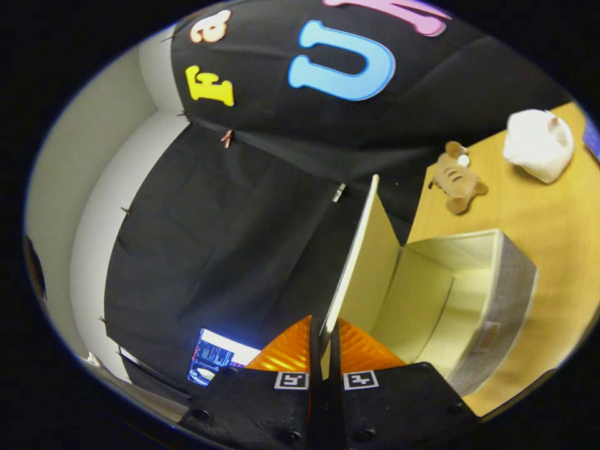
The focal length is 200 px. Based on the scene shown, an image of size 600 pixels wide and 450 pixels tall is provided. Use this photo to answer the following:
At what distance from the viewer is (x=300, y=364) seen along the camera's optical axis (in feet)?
0.24

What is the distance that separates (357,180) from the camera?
996 mm

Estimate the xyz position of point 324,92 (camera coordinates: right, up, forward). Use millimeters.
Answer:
(67, 543, 581)

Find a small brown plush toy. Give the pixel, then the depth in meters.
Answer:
(459, 178), 0.385 meters

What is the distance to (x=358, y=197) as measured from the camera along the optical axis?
1039mm

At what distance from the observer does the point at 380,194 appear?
0.99 m

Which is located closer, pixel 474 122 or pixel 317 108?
pixel 474 122

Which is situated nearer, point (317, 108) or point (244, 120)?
point (317, 108)

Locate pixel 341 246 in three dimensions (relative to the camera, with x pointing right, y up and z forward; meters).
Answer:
(0.203, -0.122, 0.989)

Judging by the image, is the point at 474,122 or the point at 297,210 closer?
the point at 474,122

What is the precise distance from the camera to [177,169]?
1128 mm

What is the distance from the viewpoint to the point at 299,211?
3.401 feet

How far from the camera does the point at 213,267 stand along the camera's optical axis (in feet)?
3.23

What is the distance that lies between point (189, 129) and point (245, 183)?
0.78 m

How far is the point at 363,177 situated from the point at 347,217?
25.0 cm

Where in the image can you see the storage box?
(502, 300)

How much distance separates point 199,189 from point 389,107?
1058mm

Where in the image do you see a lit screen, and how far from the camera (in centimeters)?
(214, 358), 70.1 centimeters

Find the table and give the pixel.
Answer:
(552, 263)

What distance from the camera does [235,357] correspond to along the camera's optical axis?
737mm

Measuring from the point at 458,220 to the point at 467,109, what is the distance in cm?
39.5

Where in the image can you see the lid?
(358, 263)
